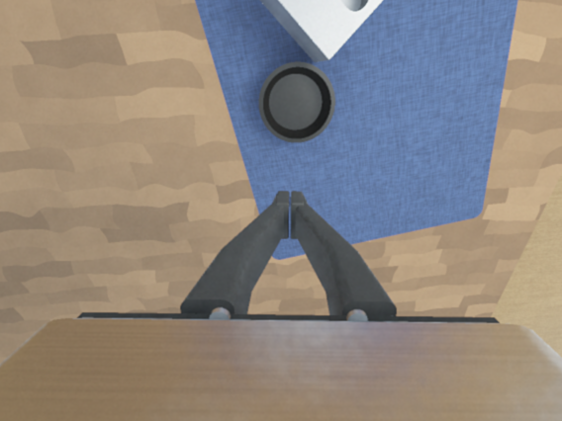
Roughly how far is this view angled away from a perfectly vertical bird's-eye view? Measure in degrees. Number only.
30
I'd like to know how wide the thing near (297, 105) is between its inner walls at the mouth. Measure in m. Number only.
0.06
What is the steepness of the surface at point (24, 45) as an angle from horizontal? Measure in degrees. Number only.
0
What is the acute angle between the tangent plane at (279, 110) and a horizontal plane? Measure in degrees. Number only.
0
